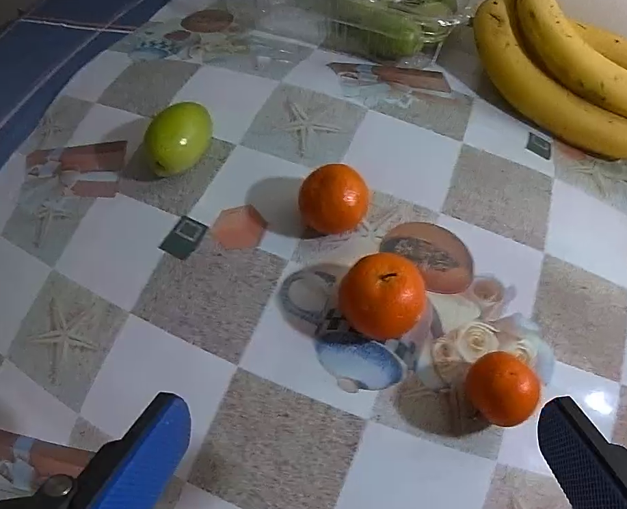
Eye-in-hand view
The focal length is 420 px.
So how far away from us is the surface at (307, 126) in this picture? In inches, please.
about 10.4 inches
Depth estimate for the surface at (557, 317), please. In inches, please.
about 7.9 inches
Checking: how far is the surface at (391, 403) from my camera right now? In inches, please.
about 7.2 inches
